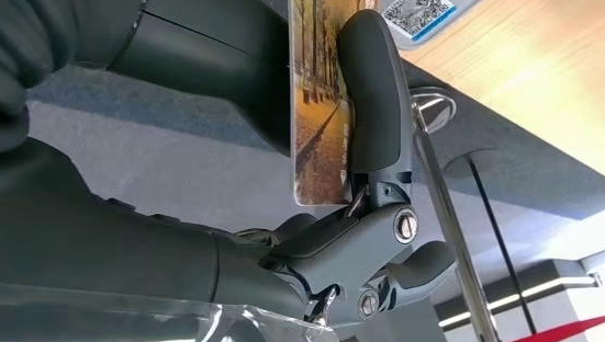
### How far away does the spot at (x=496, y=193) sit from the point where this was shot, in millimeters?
About 2844 mm

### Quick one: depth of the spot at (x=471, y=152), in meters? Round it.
About 2.26 m

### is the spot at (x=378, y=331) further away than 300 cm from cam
No

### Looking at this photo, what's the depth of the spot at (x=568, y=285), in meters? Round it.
About 4.98 m

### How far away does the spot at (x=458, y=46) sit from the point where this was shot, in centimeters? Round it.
About 24 cm

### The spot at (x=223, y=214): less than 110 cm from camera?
No

